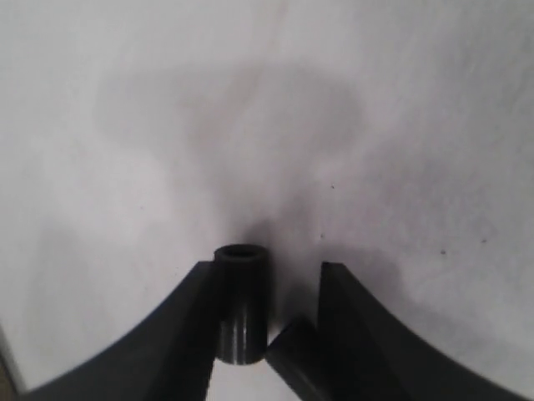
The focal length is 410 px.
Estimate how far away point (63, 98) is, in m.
0.152
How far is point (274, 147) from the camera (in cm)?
12.4
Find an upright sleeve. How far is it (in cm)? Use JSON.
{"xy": [243, 302], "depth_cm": 11.8}
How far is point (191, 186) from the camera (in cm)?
13.7
